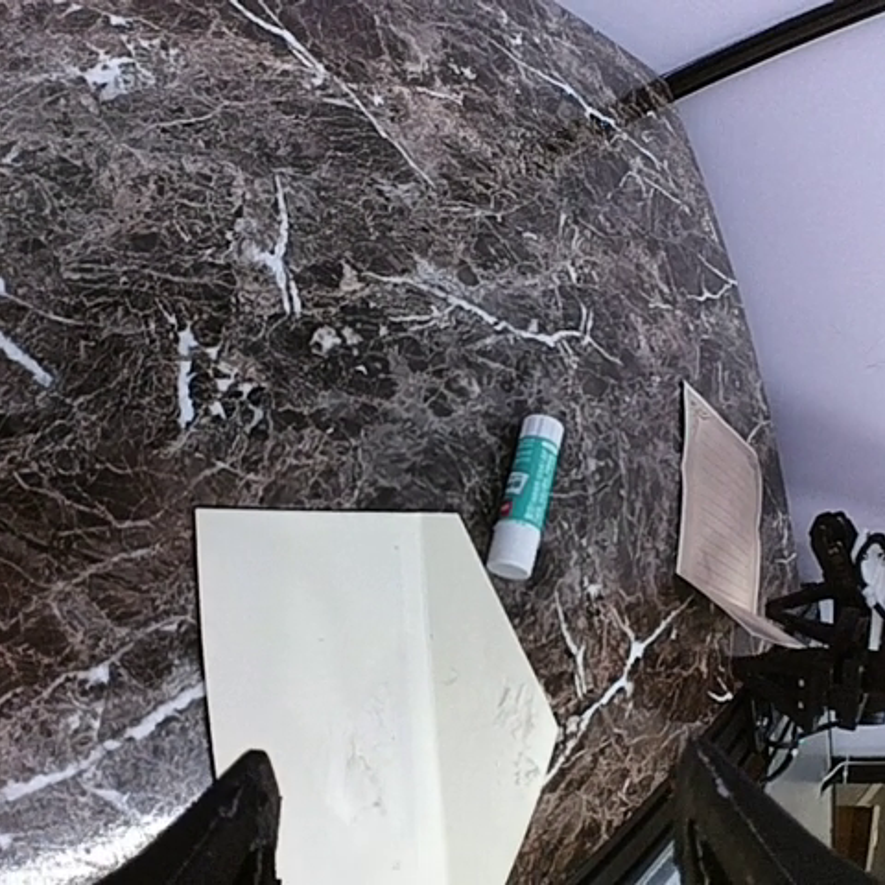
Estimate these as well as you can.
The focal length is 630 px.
I'd like the distance from the camera to the teal label at column 530, row 480. I need it in m. Roughly is fine. 0.33
Which way is the teal label at column 530, row 480 from the gripper, left or right? right
